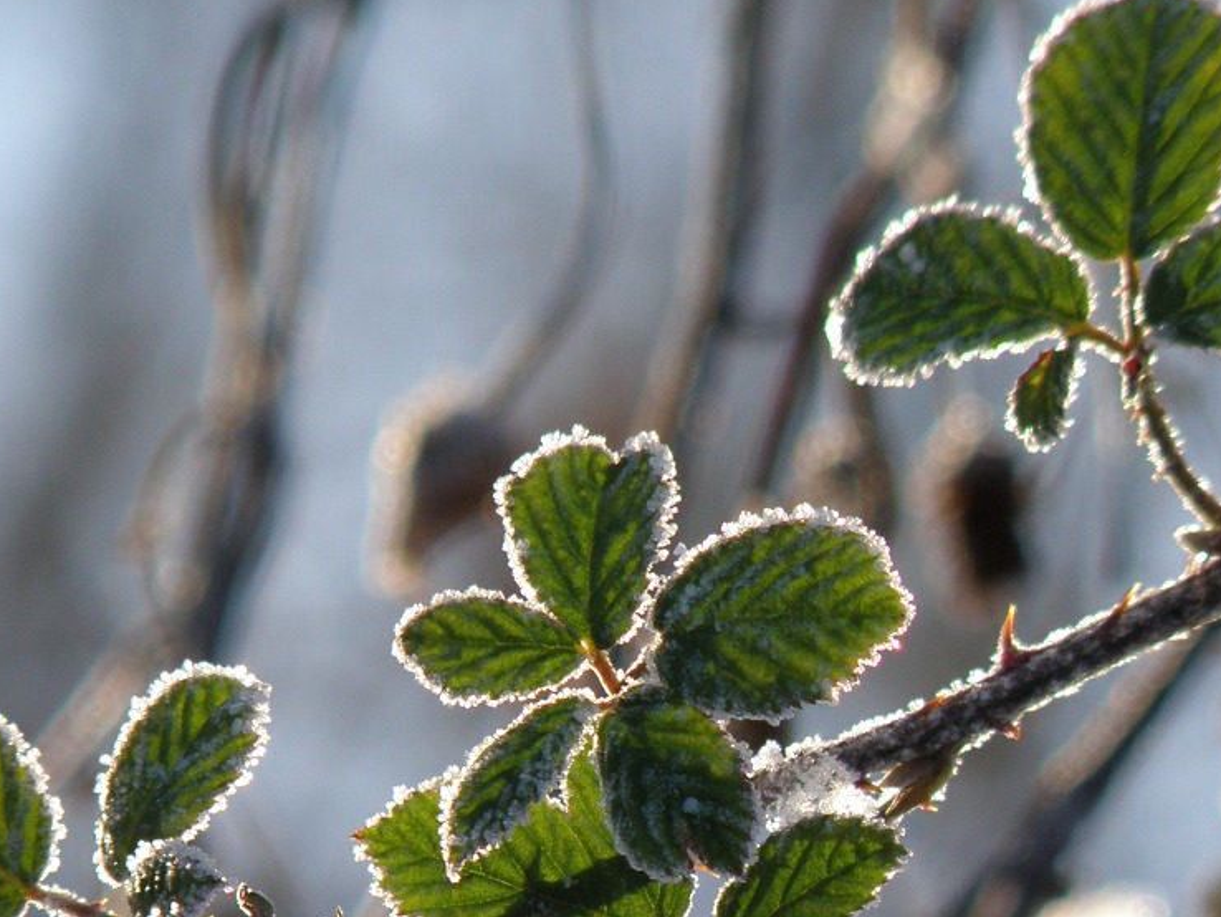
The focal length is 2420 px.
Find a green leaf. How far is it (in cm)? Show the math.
Position in the image: (526, 884)
Edge pixels: (361, 846), (682, 914)
Apparent size = sqrt((682 - 361)**2 + (914 - 846)**2) = 328 px
Real size ~ 4.2 cm
Depth = focal length * real size / apparent size = 2420 * 4.2 / 328 = 31.0 cm
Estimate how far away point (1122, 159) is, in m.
0.325
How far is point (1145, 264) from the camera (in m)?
0.334
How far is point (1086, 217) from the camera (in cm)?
32.8
